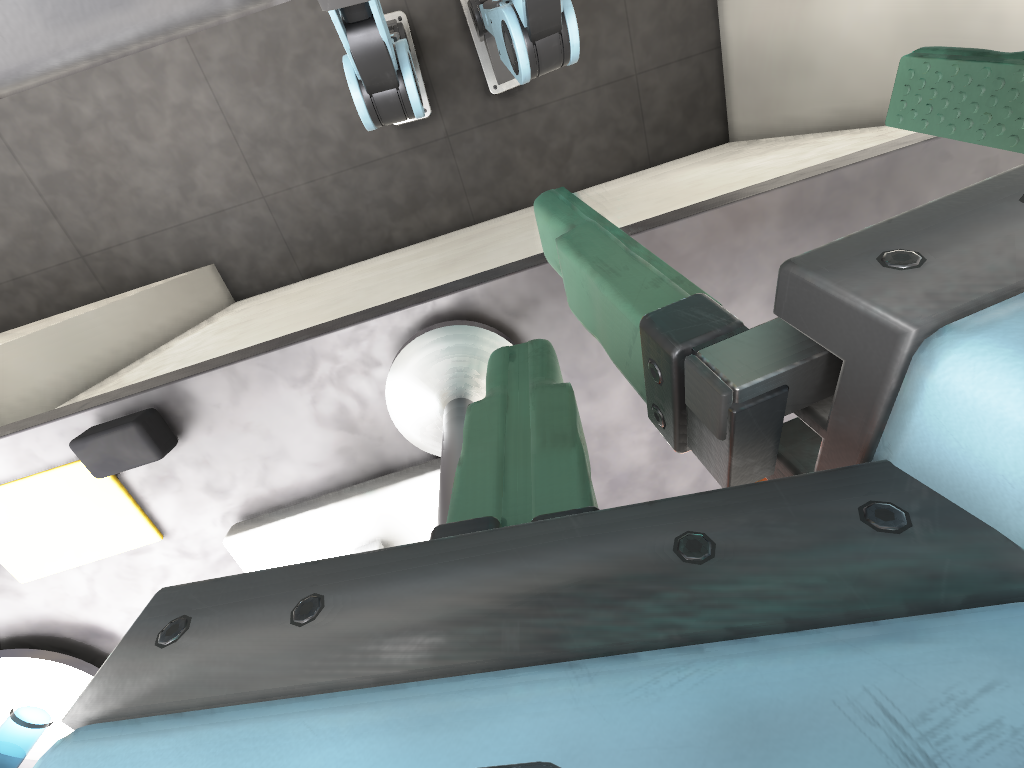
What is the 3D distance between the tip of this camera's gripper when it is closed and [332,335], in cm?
24.8

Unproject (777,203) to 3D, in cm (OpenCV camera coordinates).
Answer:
(19.4, -13.2, 35.0)

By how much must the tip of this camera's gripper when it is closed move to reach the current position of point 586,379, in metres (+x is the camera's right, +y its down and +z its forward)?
(0.056, 0.001, 0.240)

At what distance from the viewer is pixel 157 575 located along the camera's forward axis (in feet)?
1.401

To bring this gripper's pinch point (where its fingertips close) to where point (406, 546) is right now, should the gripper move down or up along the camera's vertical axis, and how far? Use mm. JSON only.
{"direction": "down", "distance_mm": 28}

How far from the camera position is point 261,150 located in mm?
1070

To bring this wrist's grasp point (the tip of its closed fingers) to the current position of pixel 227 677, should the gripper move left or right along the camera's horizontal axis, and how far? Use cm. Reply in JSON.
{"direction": "left", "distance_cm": 3.9}

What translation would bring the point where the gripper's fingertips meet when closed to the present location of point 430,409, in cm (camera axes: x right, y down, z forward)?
(-6.3, 2.3, 18.9)

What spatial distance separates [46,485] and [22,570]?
3.79 inches

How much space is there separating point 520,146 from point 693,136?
41.9cm

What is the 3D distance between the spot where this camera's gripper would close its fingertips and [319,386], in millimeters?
267

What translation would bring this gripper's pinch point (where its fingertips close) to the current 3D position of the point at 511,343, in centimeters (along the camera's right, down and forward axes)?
(-0.5, -2.5, 19.3)

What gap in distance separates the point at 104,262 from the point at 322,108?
0.637 m

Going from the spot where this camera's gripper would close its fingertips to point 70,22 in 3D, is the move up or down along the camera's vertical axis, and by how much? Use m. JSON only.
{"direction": "up", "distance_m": 0.029}

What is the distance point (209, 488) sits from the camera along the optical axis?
39.7 centimetres

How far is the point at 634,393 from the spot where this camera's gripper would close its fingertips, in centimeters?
26.8

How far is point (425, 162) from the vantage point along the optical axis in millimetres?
1114

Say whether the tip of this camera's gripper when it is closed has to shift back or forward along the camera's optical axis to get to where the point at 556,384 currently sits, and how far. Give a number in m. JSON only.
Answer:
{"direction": "back", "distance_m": 0.033}

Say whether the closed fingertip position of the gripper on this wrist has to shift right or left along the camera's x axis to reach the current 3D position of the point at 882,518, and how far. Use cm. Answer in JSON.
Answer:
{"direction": "right", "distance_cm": 3.6}

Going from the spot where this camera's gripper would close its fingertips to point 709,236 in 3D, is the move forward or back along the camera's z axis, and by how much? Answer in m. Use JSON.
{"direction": "forward", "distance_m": 0.202}
